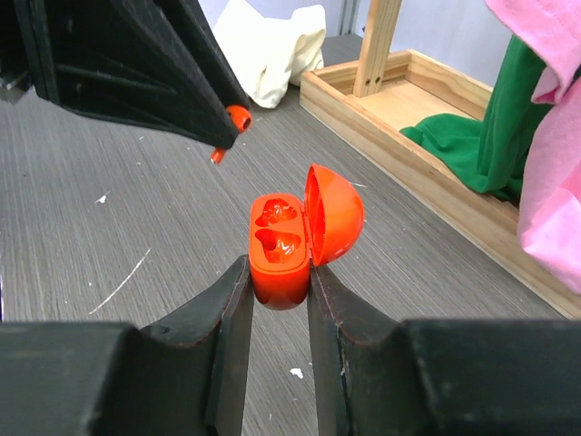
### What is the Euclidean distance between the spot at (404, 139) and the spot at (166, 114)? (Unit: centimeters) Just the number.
31.8

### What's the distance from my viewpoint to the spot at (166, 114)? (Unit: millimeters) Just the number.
166

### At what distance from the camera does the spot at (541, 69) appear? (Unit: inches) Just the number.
9.8

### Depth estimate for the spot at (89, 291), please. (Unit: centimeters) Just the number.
31.1

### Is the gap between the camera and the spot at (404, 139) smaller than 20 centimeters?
No

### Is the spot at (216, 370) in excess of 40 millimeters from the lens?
Yes

